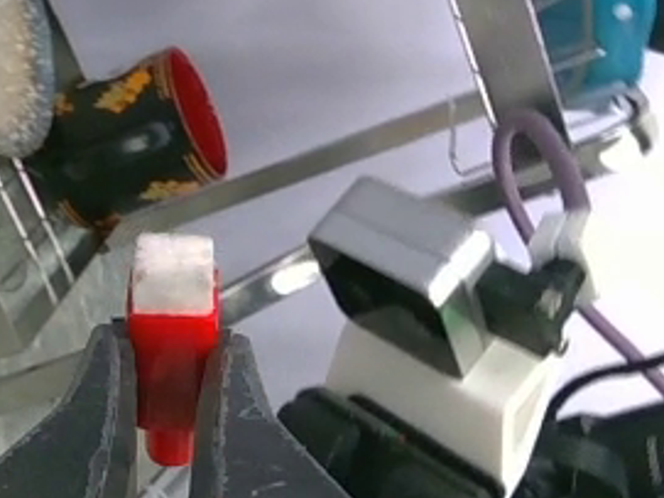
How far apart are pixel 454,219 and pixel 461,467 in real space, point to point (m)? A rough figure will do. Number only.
0.06

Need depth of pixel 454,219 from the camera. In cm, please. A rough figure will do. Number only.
23

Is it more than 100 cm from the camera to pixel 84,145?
no

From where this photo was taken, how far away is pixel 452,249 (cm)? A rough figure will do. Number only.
23

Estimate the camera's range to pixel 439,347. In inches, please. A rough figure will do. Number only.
9

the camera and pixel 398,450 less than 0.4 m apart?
yes

